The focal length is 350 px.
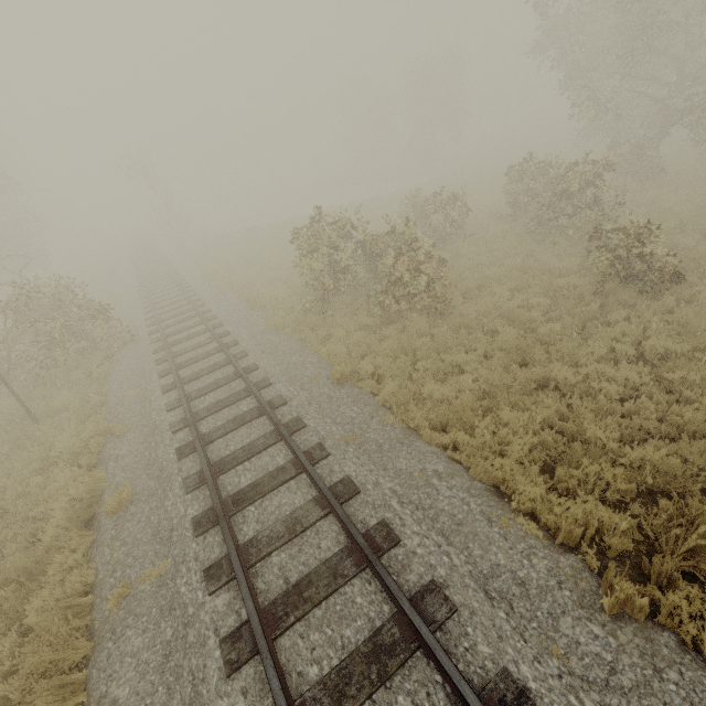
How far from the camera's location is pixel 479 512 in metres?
5.16

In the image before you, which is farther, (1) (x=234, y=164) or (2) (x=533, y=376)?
(1) (x=234, y=164)

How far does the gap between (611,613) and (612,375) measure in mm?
4925

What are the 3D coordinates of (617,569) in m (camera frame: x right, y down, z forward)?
(3.43, 2.82, 4.59)

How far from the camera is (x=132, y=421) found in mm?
9055

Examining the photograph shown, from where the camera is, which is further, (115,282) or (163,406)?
(115,282)

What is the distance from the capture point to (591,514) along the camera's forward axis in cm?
493

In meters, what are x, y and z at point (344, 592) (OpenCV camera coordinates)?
(-0.10, 3.03, 4.46)

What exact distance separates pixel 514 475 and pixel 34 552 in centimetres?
825

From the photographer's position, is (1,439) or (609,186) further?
(609,186)

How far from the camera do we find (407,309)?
448 inches

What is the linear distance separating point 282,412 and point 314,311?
6.14m

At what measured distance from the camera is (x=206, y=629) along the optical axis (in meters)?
4.44

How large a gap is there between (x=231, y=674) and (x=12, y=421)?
11.3 meters

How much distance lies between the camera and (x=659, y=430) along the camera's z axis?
19.6 ft

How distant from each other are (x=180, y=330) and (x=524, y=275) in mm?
12458

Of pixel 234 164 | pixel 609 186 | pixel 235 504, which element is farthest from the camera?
pixel 234 164

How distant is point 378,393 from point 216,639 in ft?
17.7

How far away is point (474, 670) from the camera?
3602mm

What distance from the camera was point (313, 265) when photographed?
11.9 meters

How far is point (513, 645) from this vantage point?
12.2 ft

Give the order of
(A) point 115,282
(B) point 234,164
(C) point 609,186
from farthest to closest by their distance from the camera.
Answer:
(B) point 234,164 > (A) point 115,282 > (C) point 609,186

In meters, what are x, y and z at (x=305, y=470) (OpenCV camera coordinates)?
(-0.84, 2.06, 6.20)
